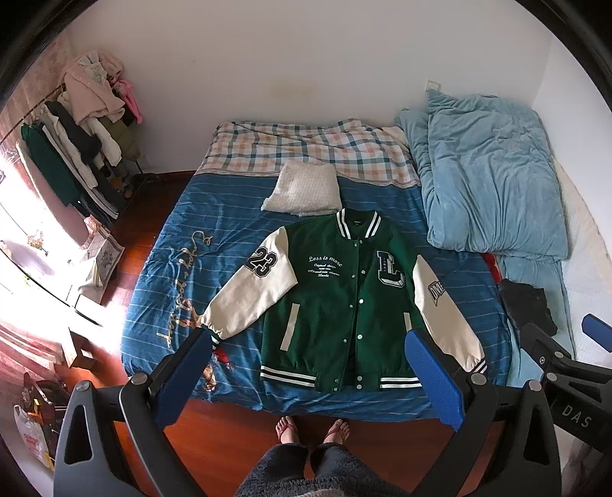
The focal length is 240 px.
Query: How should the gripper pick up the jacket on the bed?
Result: Pinch the collar and lift gently.
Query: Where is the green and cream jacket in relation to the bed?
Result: It is lying spread out on top of the bed.
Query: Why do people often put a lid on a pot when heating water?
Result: The lid keeps heat in, so the water boils sooner.
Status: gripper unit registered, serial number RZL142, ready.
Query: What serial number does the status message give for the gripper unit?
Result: RZL142
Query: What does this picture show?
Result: A bedroom seen from above, with a jacket laid out on a bed, clothes hanging on a rack to the left, and a person's feet at the bottom.
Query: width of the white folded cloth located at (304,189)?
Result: 249 mm
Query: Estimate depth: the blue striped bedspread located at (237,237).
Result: 814 mm
